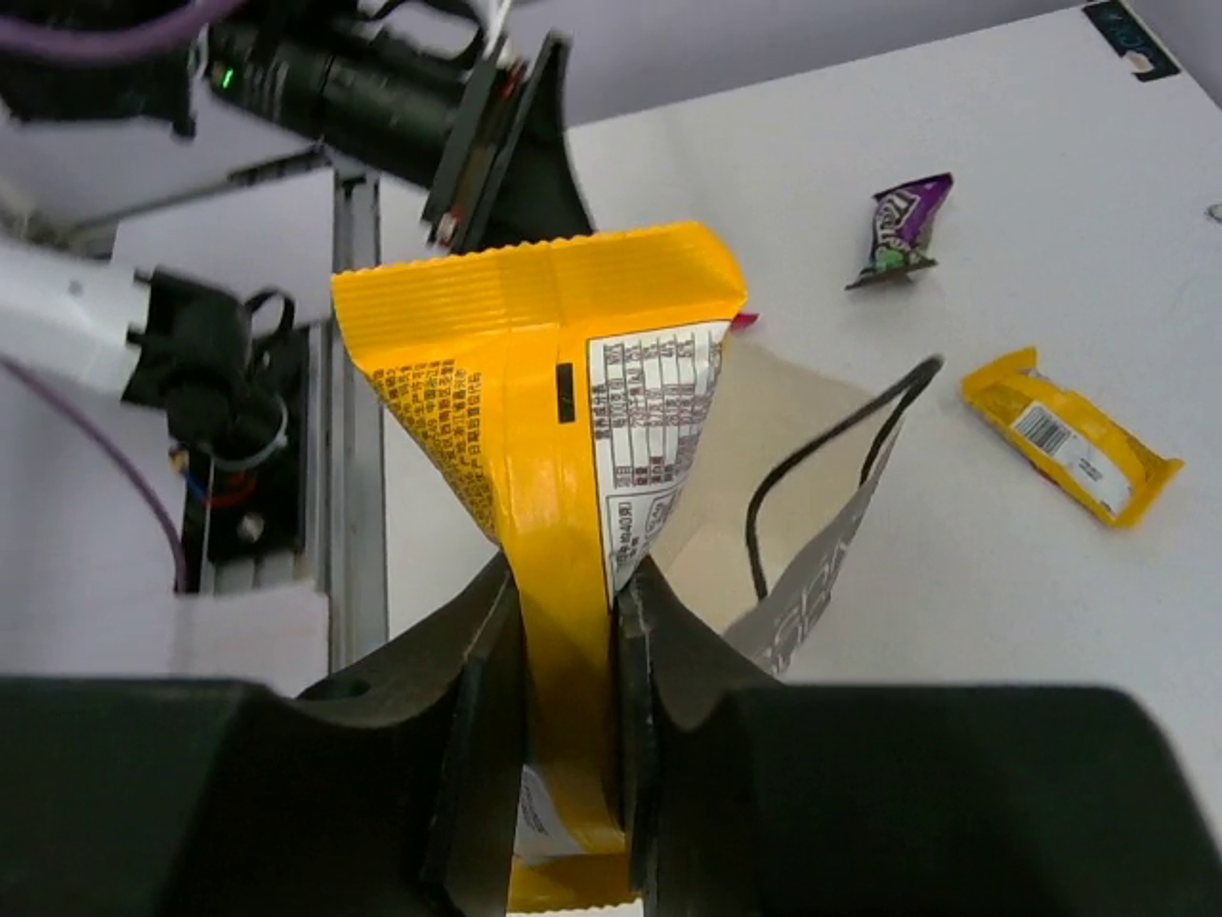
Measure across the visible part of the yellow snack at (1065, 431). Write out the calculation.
True size ≈ 4.9 cm
Edge pixels: (1037, 468), (1088, 402)
Size in the image = √((1088 - 1037)² + (468 - 402)²) = 83 px
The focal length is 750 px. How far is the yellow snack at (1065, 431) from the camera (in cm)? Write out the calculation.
Distance from the camera = focal length × true size / size in the image = 750 × 4.9 / 83 = 44.3 cm
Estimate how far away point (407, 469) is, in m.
0.549
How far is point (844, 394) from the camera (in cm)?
52.4
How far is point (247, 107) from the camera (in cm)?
33.4
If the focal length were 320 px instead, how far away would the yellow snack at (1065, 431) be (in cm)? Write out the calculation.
Distance from the camera = focal length × true size / size in the image = 320 × 4.9 / 83 = 18.9 cm
